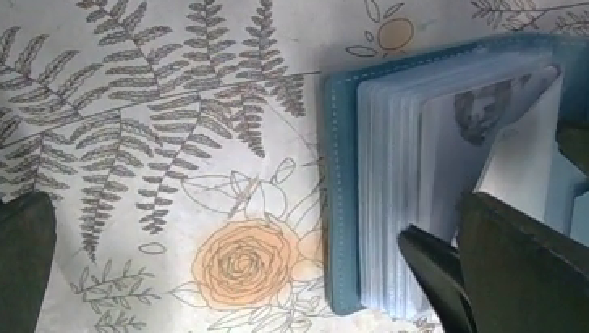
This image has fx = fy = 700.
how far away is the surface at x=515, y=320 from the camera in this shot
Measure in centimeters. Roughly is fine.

12 cm

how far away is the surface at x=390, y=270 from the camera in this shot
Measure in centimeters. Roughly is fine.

26 cm

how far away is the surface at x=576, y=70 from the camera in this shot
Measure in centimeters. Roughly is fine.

24 cm

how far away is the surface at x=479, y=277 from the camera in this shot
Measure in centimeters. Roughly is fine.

14 cm

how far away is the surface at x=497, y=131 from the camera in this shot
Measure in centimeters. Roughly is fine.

23 cm

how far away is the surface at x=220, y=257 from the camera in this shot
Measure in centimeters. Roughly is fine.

25 cm

